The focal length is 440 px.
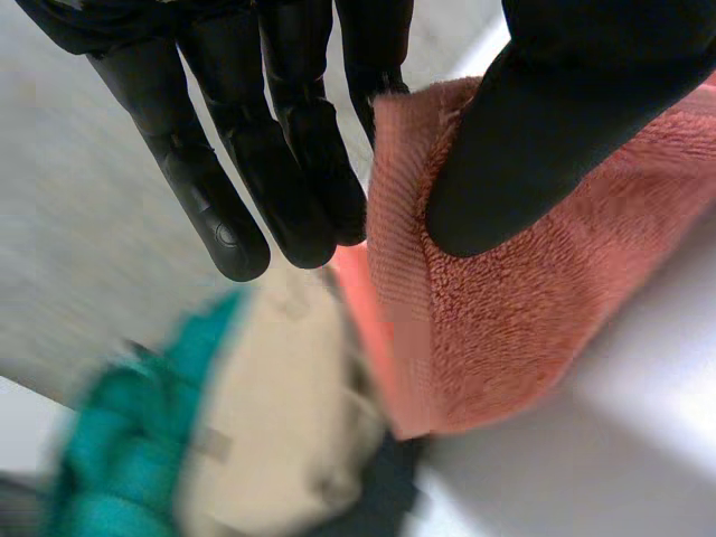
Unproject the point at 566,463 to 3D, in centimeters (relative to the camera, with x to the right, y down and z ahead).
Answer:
(10.1, 9.3, 21.2)

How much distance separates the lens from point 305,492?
213 millimetres

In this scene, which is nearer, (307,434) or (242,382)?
(307,434)

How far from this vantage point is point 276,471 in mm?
227

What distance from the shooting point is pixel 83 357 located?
617mm

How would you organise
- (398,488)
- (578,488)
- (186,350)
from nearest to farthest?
(578,488), (398,488), (186,350)

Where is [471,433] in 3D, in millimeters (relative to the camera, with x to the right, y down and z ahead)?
(66, 94, 255)

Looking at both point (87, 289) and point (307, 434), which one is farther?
point (87, 289)

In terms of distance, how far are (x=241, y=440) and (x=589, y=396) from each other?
0.20 metres

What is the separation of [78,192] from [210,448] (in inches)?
17.95

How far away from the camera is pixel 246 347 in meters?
0.30

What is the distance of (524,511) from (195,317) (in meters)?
0.41

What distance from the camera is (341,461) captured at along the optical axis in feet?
0.71

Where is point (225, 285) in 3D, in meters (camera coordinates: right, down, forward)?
(-0.204, 0.021, 0.669)

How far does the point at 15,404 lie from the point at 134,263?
0.23 m

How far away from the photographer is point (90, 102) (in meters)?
0.56

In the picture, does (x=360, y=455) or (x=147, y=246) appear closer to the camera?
(x=360, y=455)

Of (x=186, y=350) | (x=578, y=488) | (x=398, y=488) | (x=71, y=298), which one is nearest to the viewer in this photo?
(x=578, y=488)

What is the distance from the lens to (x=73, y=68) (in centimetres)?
54.8

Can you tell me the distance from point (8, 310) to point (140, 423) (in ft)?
1.29

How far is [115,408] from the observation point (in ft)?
1.06

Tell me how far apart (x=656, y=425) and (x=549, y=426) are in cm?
4.8

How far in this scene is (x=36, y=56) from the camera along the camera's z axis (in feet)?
1.75
